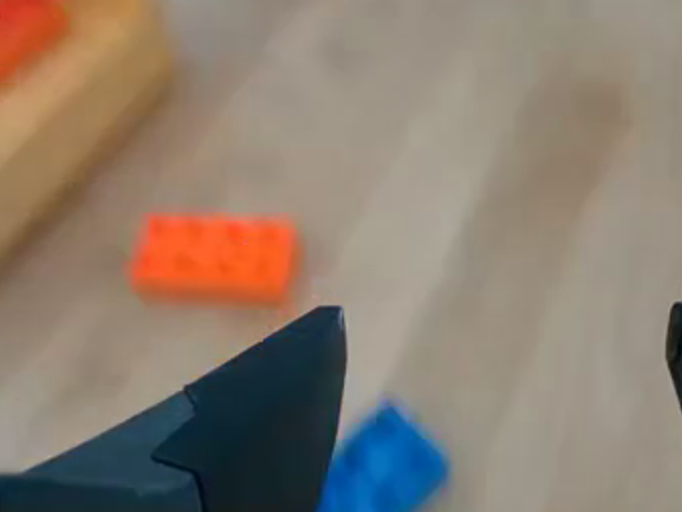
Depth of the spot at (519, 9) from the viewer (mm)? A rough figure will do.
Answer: 350
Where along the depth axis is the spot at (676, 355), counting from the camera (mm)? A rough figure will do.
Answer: 97
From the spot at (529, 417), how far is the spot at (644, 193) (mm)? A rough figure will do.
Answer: 120
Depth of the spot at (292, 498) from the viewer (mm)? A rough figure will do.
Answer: 85
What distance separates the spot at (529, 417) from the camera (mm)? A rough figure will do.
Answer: 243
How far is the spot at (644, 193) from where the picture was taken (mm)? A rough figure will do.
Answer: 283
